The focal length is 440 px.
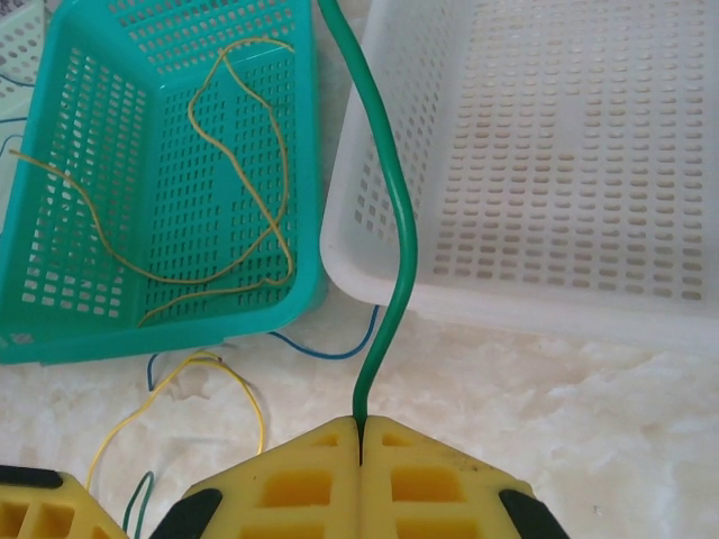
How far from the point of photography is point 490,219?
327mm

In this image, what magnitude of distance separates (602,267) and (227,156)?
1.113ft

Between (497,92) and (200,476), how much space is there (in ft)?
1.268

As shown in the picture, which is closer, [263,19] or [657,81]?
[657,81]

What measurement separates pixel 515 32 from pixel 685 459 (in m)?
0.337

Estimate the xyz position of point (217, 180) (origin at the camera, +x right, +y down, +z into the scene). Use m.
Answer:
(-0.136, -0.090, 0.423)

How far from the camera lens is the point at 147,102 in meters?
0.473

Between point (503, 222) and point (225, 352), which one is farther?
point (225, 352)

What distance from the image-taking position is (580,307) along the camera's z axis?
0.199 m

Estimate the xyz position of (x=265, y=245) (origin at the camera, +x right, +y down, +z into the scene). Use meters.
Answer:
(-0.082, -0.025, 0.384)

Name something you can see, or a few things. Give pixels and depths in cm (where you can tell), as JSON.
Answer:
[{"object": "blue cable", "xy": [329, 356]}, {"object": "dark green cable", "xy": [408, 247]}, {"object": "white basket", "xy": [539, 168], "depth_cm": 32.7}]

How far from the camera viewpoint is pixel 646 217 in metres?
0.295

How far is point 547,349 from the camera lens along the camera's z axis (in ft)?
0.968

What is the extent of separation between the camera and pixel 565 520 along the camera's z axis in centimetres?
26.4

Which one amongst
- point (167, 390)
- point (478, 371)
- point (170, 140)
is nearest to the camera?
point (478, 371)

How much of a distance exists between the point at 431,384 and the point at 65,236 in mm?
324

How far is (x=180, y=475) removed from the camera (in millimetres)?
349

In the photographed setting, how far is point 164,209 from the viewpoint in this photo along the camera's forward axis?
1.432 ft
